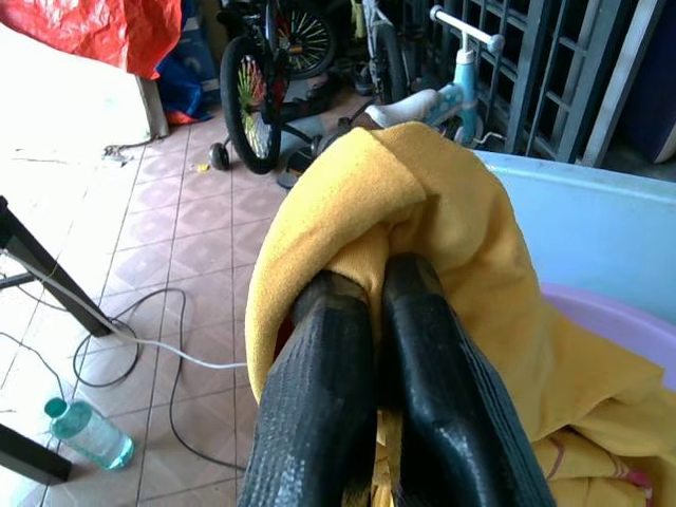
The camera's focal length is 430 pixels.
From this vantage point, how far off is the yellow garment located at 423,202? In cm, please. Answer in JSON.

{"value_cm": 8.6}

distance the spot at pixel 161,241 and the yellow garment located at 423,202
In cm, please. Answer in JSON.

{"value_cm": 134.3}

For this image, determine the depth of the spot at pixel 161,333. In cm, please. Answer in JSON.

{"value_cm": 108.0}

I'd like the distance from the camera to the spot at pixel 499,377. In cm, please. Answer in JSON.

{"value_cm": 6.3}

